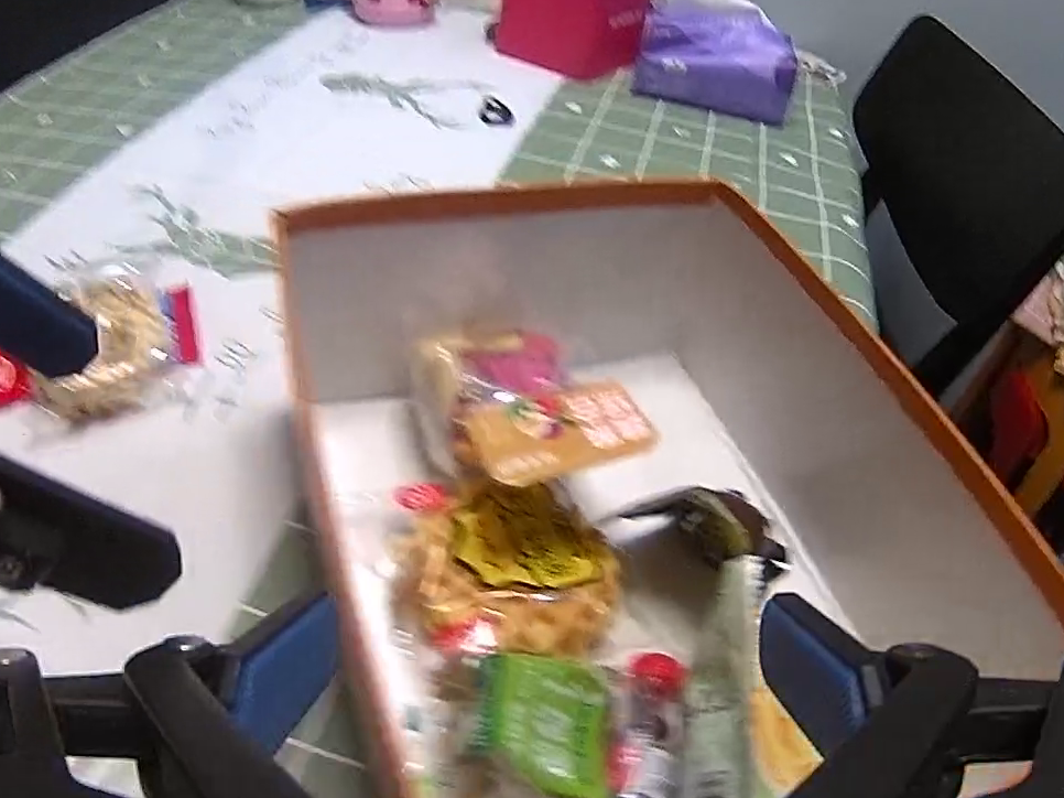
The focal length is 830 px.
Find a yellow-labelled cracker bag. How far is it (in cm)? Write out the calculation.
Position in the image: (506, 558)
Opposite edges: (397, 559), (619, 575)
Size in the image = √((619 − 397)² + (575 − 559)²) = 223 px
Real size ≈ 8.7 cm
Depth = focal length × real size / size in the image = 830 × 8.7 / 223 = 32.4 cm
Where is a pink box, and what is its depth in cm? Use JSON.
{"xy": [577, 1], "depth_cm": 69.8}
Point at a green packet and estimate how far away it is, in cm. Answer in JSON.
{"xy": [544, 723], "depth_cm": 24.7}
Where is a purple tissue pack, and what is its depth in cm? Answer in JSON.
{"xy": [715, 56], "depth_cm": 70.0}
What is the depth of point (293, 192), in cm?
53.7
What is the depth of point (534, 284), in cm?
38.7
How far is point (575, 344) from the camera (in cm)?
42.6
